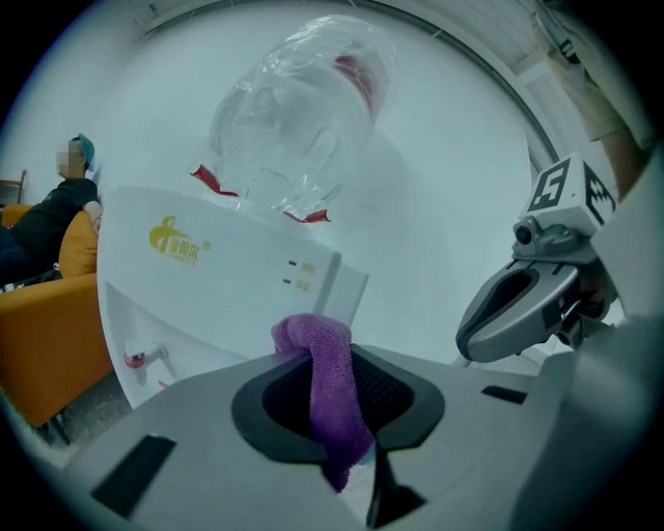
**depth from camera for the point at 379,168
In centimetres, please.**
roughly 45.0 cm

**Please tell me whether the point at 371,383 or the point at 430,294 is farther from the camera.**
the point at 430,294

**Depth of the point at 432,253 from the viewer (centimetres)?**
roughly 50.9 cm

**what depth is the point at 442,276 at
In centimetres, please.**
roughly 52.6 cm

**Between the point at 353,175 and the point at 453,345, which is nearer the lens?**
the point at 353,175

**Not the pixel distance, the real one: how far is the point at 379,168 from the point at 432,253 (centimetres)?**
roughly 34.9 cm

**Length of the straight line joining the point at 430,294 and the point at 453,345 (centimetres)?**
roughly 34.6 cm

